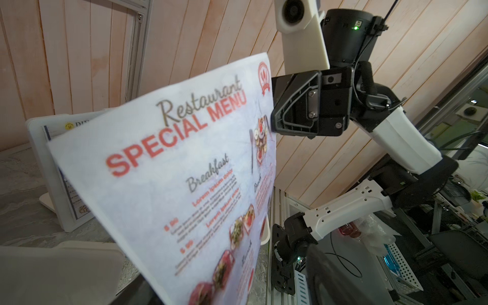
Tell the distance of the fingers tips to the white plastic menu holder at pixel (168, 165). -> 67 millimetres
